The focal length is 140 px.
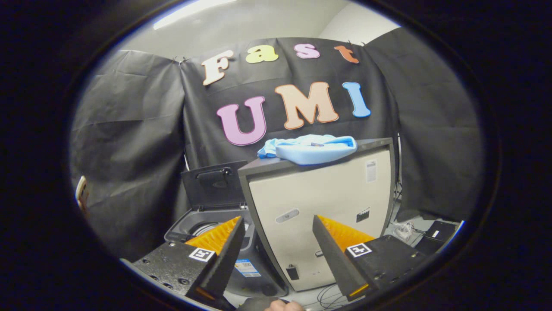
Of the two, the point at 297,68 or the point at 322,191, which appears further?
the point at 297,68

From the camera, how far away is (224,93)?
0.73 m

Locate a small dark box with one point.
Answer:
[435,235]

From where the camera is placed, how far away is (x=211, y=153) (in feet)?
2.62

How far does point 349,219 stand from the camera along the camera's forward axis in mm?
285

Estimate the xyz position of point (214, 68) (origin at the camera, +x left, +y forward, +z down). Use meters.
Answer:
(0.435, 0.673, -0.714)

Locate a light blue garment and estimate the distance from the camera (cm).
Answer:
(309,149), 23.9 cm

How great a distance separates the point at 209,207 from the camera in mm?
569

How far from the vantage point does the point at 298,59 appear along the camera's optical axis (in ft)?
2.27

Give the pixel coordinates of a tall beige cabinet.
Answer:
(328,203)

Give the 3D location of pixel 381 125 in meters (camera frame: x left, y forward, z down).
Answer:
(-0.723, 0.780, -0.294)

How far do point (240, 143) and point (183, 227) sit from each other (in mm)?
600

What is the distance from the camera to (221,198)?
0.57 metres

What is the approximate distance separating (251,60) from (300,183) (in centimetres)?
94.6

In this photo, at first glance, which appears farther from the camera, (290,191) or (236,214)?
(236,214)

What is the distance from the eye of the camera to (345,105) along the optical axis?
0.75 m

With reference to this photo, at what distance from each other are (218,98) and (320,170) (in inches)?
31.70

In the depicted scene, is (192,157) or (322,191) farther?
(192,157)

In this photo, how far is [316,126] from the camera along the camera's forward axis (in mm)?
757

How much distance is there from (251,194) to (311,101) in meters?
0.69

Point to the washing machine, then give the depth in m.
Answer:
(207,224), 0.532 m
